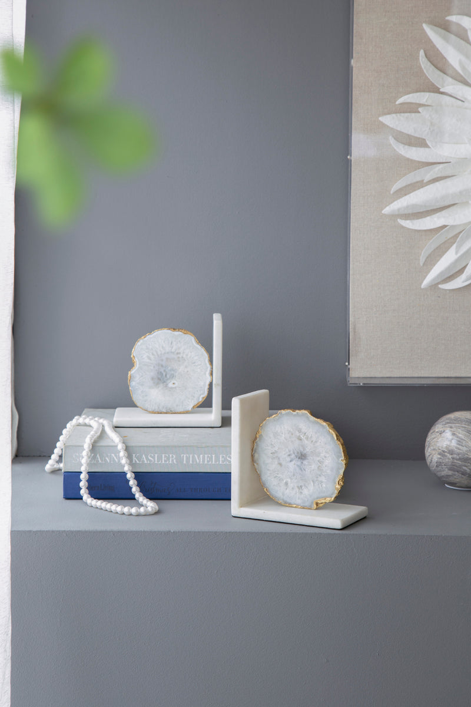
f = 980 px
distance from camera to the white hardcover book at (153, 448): 1.27 m
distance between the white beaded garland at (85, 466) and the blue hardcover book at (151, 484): 0.09 m
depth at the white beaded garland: 1.25 m
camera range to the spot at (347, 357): 1.43 m
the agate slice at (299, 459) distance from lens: 1.20 m
